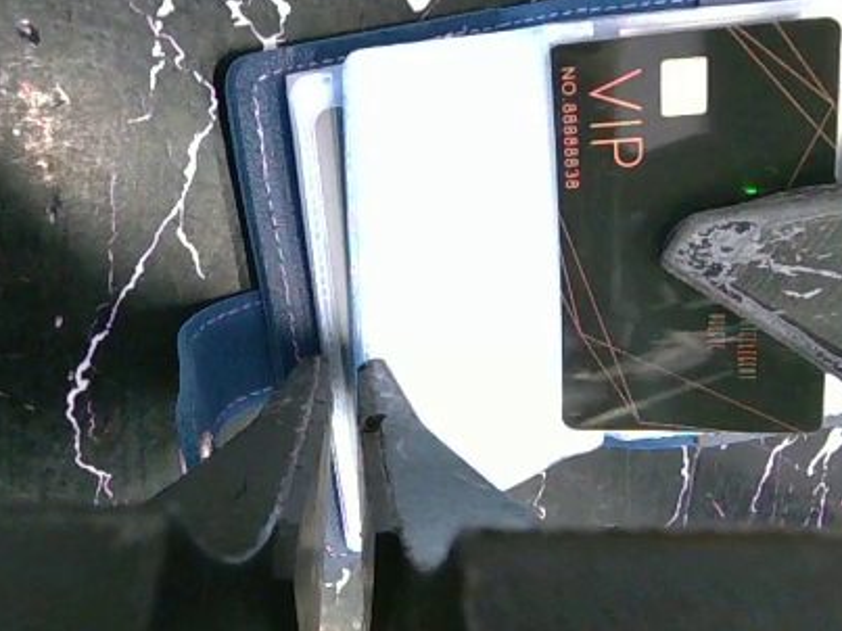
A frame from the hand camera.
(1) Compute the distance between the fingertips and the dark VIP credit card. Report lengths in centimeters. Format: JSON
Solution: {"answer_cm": 8.5}
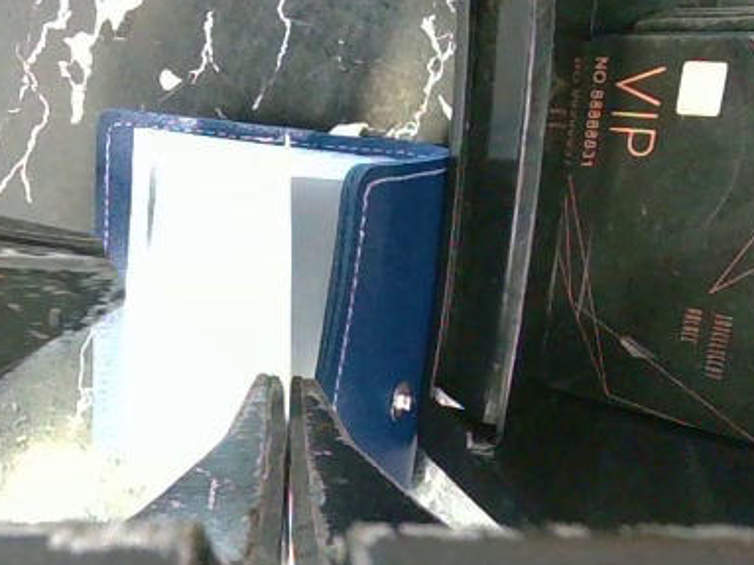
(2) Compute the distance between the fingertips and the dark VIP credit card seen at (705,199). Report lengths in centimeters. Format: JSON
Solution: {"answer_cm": 10.1}
